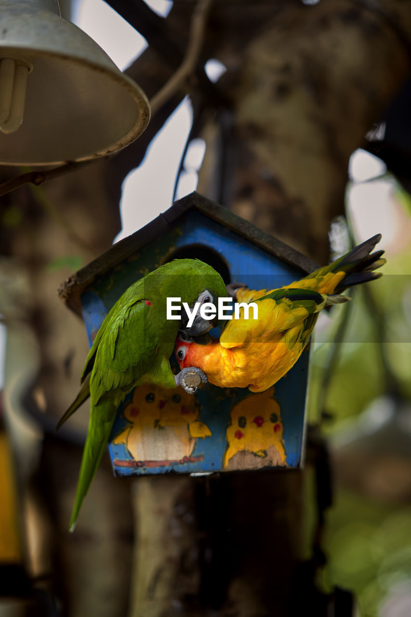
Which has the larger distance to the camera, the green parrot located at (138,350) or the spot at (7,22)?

the green parrot located at (138,350)

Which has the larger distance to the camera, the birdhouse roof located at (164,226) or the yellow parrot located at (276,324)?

the birdhouse roof

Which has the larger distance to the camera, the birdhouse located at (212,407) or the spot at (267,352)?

the birdhouse located at (212,407)

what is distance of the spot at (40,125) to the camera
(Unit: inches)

30.7 in

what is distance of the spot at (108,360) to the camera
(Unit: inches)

29.2 in

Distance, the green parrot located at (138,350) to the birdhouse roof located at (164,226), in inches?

6.5 in

